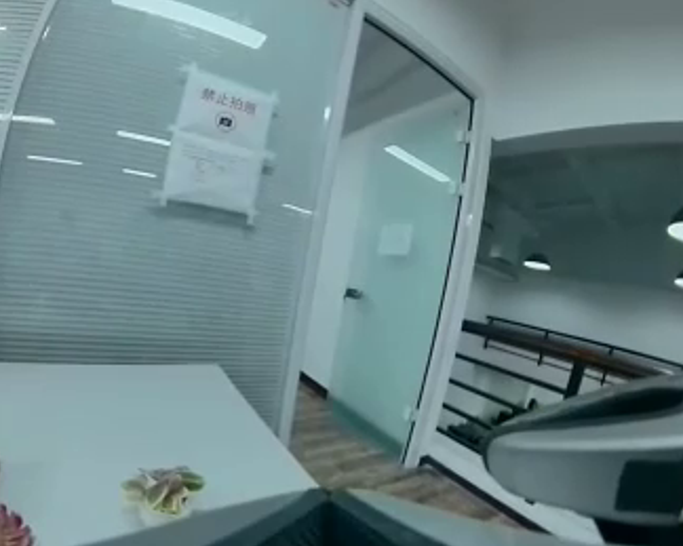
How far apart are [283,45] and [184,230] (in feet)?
2.69

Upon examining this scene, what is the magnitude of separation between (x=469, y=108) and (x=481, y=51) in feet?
1.45

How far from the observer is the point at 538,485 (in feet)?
0.28

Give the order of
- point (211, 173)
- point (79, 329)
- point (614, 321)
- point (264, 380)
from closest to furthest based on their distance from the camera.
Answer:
point (79, 329)
point (211, 173)
point (264, 380)
point (614, 321)

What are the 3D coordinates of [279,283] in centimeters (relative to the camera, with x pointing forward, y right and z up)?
(122.6, -24.2, -3.8)

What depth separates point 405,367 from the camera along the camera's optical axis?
6.442 feet

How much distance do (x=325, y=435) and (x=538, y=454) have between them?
7.404ft

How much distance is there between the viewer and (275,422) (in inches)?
49.17

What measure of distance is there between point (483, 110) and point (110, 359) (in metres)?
2.35

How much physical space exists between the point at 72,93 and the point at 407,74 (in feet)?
5.85

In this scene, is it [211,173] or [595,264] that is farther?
[595,264]

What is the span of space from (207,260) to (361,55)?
1546mm

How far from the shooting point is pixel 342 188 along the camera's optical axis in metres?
2.91

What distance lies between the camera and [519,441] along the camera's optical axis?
9.9cm

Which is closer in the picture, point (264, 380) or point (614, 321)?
point (264, 380)

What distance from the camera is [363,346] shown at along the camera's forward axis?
2312mm

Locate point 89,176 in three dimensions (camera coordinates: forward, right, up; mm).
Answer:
(819, -756, 327)

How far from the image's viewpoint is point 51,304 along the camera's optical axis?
763 millimetres

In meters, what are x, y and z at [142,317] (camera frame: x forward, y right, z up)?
(0.935, -0.656, -0.127)

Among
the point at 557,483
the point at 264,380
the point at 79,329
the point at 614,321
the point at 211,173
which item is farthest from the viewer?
the point at 614,321

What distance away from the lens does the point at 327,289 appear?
282.8cm

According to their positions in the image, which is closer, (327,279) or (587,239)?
(327,279)

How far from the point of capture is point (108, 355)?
0.87 m
